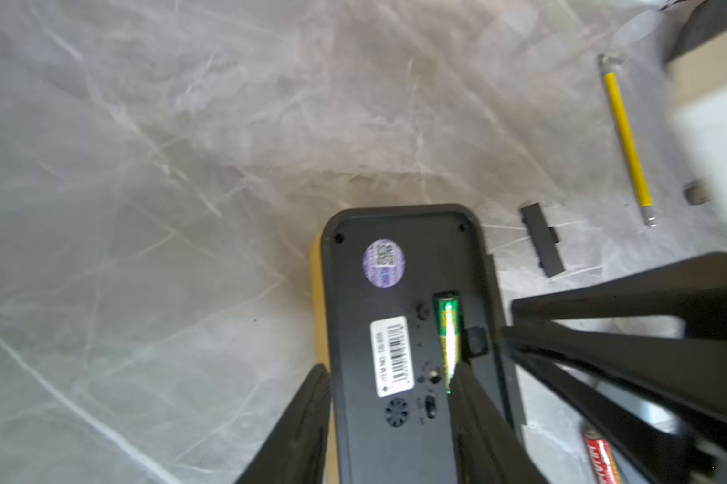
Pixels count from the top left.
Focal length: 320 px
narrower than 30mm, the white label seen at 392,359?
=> yes
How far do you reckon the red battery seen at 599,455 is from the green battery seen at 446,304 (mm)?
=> 168mm
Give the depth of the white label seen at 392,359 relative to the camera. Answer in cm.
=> 15.8cm
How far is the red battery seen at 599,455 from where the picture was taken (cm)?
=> 22.2cm
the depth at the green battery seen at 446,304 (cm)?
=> 17.4cm
